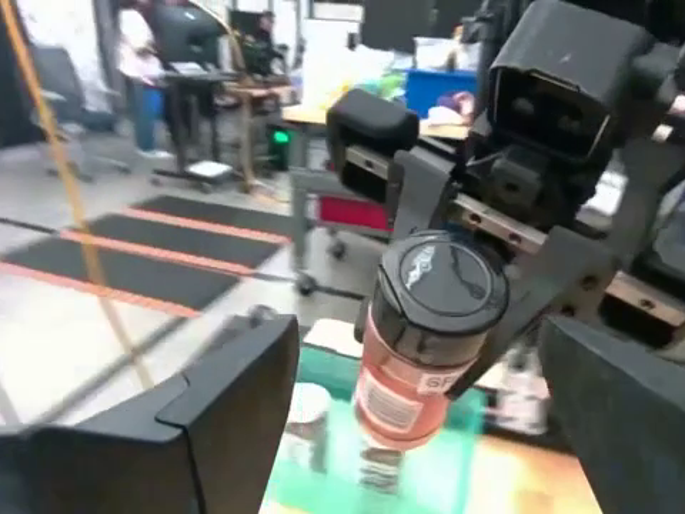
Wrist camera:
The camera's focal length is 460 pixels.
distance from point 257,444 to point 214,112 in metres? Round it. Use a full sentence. The actual distance between point 257,444 and point 214,112 is close to 4.9 metres.
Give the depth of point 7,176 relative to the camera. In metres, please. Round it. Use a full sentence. From the lens, point 7,176 is about 4.4 metres away.
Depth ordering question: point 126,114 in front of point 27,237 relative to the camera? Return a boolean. False
